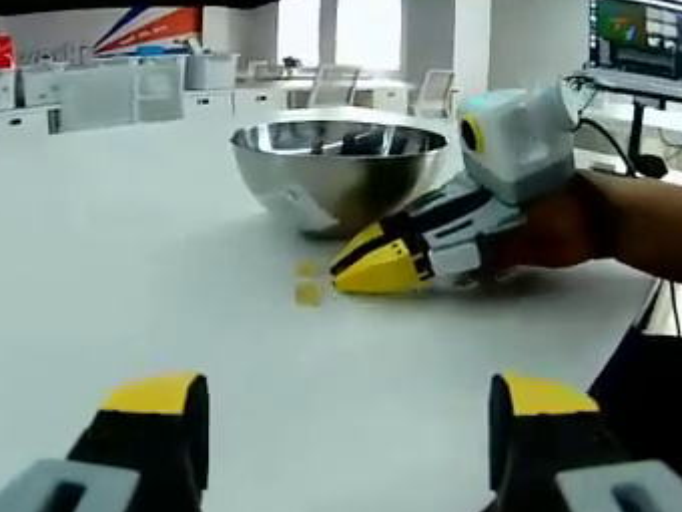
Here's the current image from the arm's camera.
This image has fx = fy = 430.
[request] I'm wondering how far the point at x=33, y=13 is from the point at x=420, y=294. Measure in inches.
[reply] about 326.8 in
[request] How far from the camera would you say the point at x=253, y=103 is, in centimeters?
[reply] about 259.8 cm
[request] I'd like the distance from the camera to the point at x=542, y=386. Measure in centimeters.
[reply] about 10.0 cm
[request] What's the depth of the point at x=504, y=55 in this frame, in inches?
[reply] about 176.9 in
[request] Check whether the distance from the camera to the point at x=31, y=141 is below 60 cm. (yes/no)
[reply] no
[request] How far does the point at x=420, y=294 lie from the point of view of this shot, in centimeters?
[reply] about 30.3 cm
